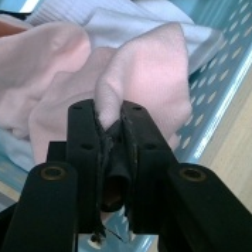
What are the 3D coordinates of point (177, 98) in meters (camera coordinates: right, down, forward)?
(0.022, -0.012, 0.142)

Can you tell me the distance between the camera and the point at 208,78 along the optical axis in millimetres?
211

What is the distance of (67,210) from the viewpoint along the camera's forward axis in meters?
0.060

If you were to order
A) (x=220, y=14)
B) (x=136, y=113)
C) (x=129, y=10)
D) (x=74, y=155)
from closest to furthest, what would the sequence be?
(x=74, y=155) → (x=136, y=113) → (x=129, y=10) → (x=220, y=14)

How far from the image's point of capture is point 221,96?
0.575 feet

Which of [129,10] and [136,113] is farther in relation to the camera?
[129,10]

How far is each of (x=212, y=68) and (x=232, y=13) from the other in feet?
0.185

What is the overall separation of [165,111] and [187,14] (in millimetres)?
144

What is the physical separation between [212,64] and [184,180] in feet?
0.538

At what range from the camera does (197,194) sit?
68 mm

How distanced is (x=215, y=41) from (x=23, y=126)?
14.6 cm

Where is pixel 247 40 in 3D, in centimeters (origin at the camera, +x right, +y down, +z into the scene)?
(6.8, -4.9, 18.5)

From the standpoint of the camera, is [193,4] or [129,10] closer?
[129,10]

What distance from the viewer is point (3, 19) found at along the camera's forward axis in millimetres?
173

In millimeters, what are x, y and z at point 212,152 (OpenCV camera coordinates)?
(68, 21, 260)

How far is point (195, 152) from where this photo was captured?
0.564 feet

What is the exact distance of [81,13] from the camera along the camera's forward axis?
0.214 metres

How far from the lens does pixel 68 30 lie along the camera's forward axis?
189mm

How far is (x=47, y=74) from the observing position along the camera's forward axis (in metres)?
0.202

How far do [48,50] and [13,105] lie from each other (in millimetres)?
47

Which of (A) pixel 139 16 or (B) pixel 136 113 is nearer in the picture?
(B) pixel 136 113

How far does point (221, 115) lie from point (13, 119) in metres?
0.136

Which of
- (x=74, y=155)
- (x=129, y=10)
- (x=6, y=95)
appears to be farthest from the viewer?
(x=129, y=10)
